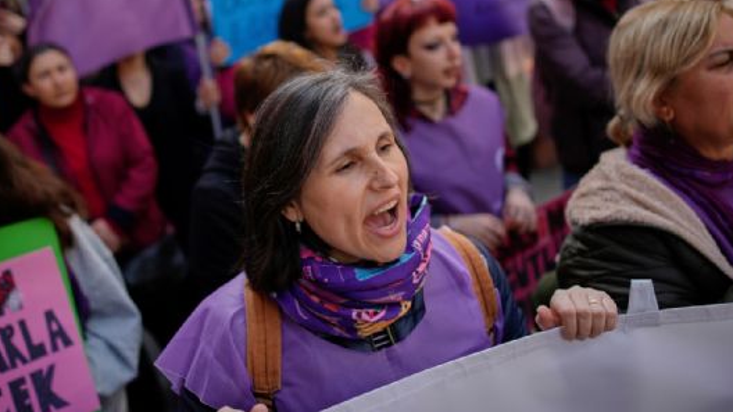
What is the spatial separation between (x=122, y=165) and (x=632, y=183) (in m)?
2.48

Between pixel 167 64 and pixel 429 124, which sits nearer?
pixel 429 124

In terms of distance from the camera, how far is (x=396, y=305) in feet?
5.44

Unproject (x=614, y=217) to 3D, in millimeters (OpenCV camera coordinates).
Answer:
(600, 27, 2084)

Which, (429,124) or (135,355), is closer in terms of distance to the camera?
(135,355)

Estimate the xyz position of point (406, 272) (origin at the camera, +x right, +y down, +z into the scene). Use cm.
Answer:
(8, 13, 163)

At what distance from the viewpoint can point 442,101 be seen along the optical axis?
3.32 m

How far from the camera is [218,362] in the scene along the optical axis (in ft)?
5.32

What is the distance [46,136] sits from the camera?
12.2 ft

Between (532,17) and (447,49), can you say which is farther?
(532,17)

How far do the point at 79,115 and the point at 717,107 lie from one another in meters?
2.76

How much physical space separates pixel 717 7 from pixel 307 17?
2.24 metres

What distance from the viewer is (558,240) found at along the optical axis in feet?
10.7

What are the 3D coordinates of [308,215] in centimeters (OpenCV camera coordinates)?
(-11, 2, 167)

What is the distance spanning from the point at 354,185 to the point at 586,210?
819 millimetres

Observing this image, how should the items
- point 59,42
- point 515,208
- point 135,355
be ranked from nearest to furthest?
point 135,355, point 515,208, point 59,42

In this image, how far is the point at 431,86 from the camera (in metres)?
3.29

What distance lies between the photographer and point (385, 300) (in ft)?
5.33

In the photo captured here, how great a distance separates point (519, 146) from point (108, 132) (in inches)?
112

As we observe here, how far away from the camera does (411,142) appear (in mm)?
3186

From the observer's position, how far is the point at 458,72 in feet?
11.1

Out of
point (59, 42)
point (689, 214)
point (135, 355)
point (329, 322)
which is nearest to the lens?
point (329, 322)

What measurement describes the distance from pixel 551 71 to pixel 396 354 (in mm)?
2588
